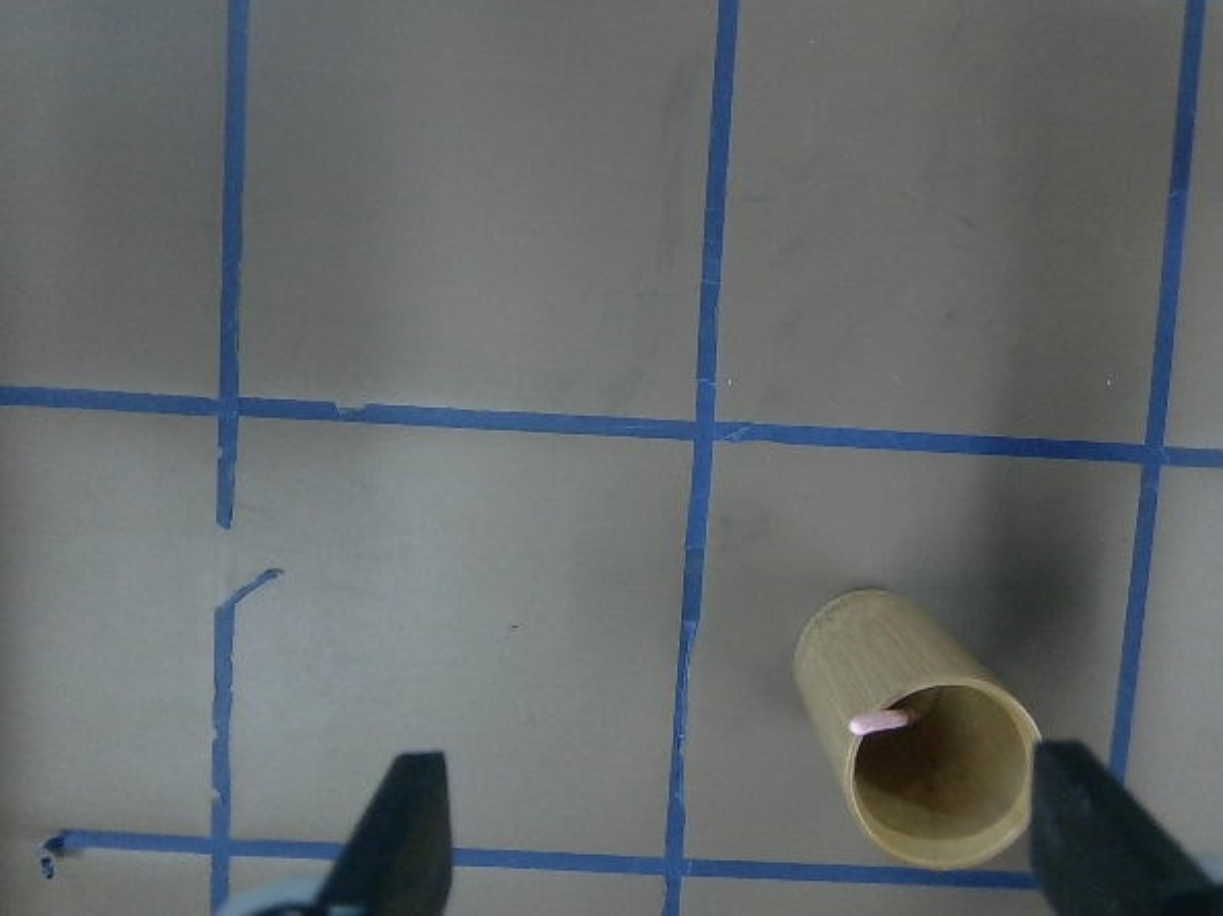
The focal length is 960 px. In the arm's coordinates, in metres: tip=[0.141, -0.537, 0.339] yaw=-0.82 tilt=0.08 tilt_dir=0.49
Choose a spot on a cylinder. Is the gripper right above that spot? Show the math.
Cylinder: at (935, 787)
Where the gripper would land: (675, 511)
Offset right in the picture ≈ 0.118 m
Offset up in the picture ≈ -0.125 m
Picture right, in the arm's axes = (cos(yaw), sin(yaw)) = (cos(-0.82), sin(-0.82)) = (0.682, -0.731)
Picture up, in the arm's axes = (-sin(yaw), cos(yaw)) = (0.731, 0.682)
Move = offset right * picture right + offset up * picture up = 0.118 * (0.682, -0.731) + (-0.125) * (0.731, 0.682) = (-0.011, -0.172) m
Goal = tip + move = (0.141, -0.537) + (-0.011, -0.172) = (0.130, -0.709) m
Length of the move = sqrt((-0.011)^2 + (-0.172)^2) = 0.172 m
Lined up (within 0.02 m)? 0.172 >= 0.02, so no
